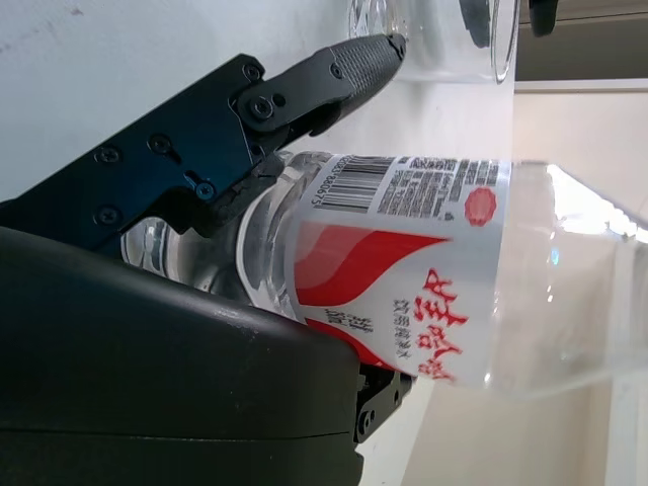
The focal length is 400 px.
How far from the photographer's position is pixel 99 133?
0.398 ft

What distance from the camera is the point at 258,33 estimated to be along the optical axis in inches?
6.63

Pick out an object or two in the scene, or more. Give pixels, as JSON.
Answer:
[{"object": "red-and-white label", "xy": [405, 273]}]

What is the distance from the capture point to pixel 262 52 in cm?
17.2

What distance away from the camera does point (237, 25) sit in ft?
0.522

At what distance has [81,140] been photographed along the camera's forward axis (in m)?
0.118

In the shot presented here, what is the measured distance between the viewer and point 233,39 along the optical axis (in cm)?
15.8
